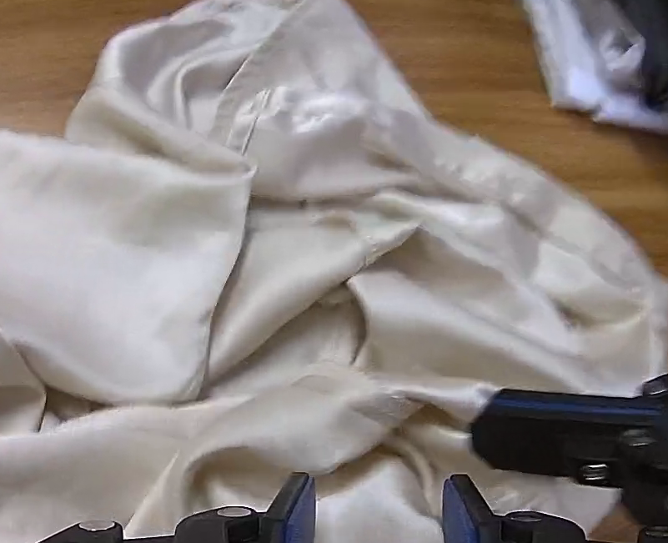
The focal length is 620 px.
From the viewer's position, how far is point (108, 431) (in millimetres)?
214

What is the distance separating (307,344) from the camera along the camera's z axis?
0.277 metres

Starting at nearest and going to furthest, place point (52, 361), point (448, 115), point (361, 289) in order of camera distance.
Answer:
point (52, 361) < point (361, 289) < point (448, 115)

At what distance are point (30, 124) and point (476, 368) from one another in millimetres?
250

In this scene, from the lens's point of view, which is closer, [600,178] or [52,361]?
[52,361]

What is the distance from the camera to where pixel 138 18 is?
33.7 centimetres

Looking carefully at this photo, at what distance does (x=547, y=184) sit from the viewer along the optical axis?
1.102 ft

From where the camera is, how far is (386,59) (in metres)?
0.369

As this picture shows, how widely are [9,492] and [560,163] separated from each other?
0.360 m

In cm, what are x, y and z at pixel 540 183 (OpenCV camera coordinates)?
(11.5, -5.1, 33.5)

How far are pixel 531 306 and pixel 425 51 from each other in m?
0.192

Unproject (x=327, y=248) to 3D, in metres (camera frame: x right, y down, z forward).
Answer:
(-0.003, -0.010, 0.262)

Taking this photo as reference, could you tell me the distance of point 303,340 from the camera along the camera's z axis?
0.276 meters

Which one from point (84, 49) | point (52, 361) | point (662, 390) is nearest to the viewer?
point (662, 390)

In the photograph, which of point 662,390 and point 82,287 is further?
point 82,287

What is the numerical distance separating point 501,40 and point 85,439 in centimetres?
37.5

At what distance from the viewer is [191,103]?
0.309 metres

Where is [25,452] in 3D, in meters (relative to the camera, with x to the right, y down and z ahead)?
(-0.111, 0.061, 0.197)

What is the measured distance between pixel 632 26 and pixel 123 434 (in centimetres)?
38.6

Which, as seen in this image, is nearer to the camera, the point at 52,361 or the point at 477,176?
the point at 52,361

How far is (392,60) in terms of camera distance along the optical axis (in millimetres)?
378

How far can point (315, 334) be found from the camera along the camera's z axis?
0.914ft

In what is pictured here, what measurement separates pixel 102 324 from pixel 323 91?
18.2 cm
